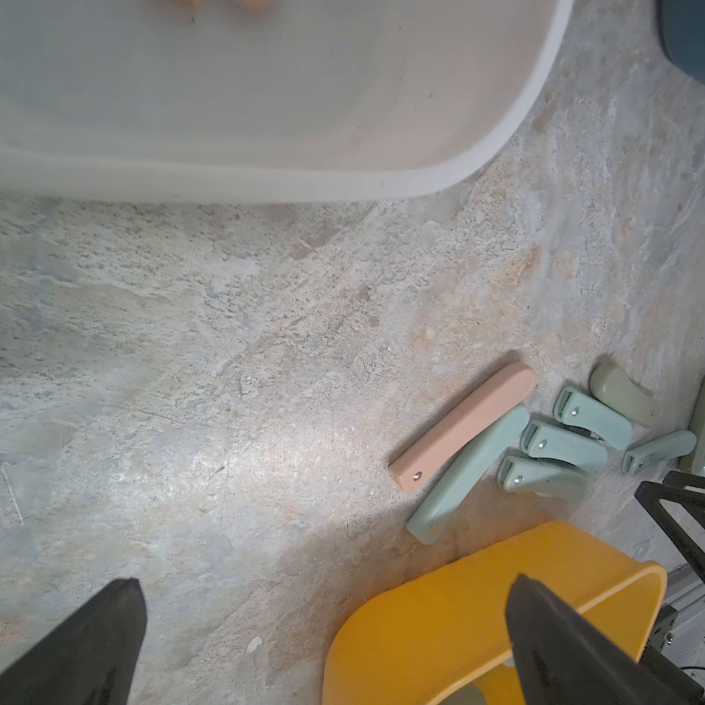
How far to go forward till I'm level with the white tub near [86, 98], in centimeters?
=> 6.1 cm
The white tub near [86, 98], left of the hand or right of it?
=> left
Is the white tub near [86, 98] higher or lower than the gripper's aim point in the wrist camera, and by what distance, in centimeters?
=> 10.1 cm up
